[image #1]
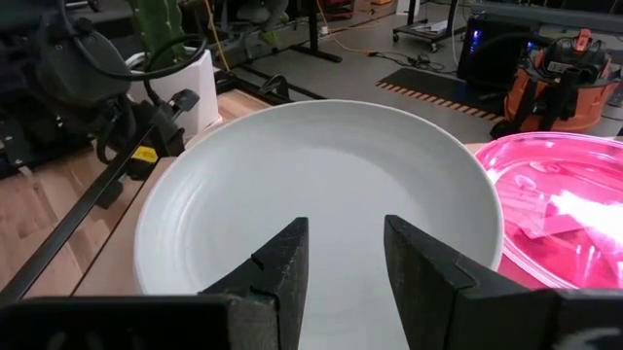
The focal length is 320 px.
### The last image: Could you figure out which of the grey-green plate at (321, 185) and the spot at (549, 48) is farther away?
The spot at (549, 48).

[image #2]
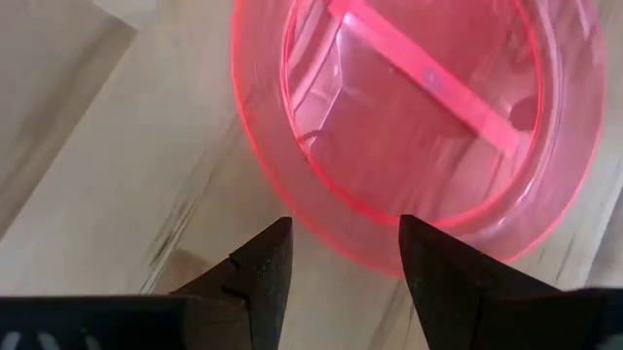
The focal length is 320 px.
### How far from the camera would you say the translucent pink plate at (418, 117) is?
128 mm.

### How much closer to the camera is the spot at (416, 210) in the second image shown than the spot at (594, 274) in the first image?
43 mm.

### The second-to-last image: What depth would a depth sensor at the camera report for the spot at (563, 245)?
186 mm.

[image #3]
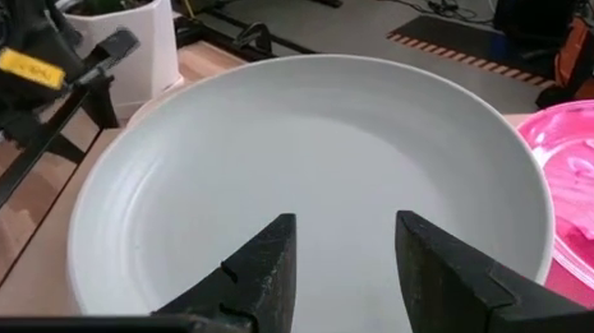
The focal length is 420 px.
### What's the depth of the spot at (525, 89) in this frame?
2229 mm.

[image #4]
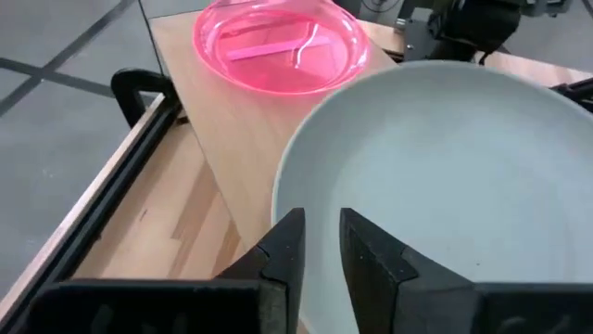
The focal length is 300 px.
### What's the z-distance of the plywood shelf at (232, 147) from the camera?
204 mm.

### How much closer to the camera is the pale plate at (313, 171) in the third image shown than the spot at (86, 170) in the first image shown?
319 mm.

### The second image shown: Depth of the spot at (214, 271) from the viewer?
67 mm.

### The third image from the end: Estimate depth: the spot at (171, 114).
103 mm.

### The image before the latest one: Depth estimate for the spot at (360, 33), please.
2943 mm.

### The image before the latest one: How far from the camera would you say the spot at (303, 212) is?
196 mm.

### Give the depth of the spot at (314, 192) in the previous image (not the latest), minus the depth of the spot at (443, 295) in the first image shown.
137 mm.

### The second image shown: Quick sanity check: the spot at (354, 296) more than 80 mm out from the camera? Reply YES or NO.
YES.

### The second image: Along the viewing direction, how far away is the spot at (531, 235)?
144 mm.

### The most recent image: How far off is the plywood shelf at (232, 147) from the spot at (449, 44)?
368 mm.

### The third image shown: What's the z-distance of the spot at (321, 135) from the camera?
225 mm.

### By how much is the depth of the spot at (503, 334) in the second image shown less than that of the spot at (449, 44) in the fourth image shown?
360 mm.

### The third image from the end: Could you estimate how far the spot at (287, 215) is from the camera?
113 mm.

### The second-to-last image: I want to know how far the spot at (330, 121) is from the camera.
230 mm.

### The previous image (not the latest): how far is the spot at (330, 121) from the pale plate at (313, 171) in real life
35 mm.

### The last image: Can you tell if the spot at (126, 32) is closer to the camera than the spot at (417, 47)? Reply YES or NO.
NO.

